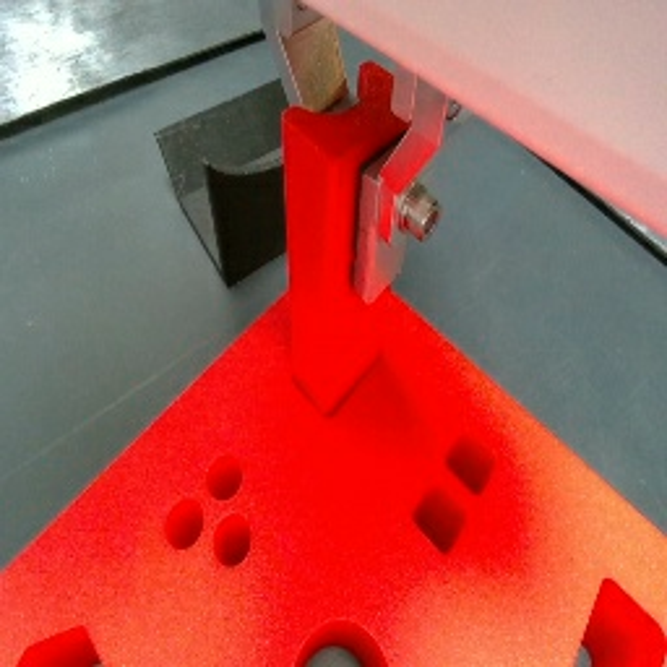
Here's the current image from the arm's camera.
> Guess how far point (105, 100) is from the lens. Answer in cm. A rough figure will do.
Estimated at 39 cm.
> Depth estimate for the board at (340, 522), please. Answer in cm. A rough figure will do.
16 cm, roughly.
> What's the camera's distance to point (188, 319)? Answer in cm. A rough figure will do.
I'd estimate 27 cm.
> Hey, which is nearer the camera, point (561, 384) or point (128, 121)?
It's point (561, 384).
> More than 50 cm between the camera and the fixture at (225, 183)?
No
